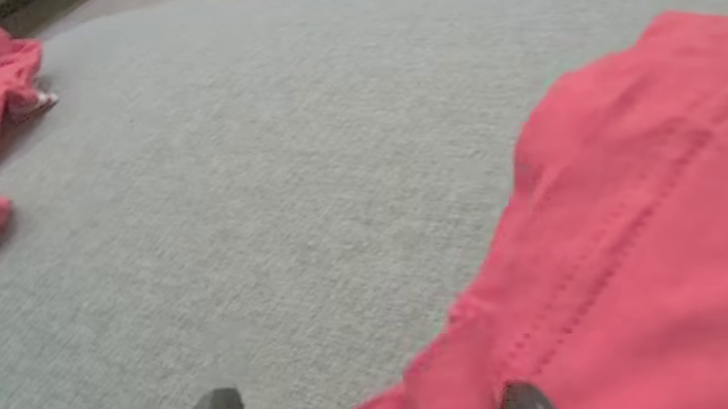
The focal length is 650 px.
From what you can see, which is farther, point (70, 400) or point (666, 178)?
point (70, 400)

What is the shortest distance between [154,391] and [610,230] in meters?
0.124

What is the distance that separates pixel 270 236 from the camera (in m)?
0.212

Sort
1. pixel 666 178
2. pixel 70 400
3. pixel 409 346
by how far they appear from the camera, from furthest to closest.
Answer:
pixel 70 400 > pixel 409 346 > pixel 666 178

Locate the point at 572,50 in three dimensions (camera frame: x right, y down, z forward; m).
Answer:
(0.076, -0.054, 0.257)

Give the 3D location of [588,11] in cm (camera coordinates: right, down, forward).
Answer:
(9.1, -7.6, 28.8)

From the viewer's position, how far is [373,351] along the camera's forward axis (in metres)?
0.161

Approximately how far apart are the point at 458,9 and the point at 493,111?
0.108m

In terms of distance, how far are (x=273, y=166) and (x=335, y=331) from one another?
92 mm

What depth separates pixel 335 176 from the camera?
22.8 centimetres

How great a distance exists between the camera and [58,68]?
1.419 ft

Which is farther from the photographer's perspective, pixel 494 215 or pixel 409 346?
pixel 494 215

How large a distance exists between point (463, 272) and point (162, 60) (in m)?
0.271

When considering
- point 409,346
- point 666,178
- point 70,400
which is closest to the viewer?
point 666,178

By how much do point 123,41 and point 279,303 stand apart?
1.014 feet

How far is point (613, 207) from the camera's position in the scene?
0.442 ft

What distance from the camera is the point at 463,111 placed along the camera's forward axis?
0.240 metres

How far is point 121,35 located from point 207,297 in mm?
311

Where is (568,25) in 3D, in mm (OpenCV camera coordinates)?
(80, -68, 278)

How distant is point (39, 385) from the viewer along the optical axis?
191 mm

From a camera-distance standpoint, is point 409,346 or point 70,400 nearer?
point 409,346

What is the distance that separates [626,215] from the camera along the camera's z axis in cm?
13.2

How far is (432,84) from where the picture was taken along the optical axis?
0.866 ft
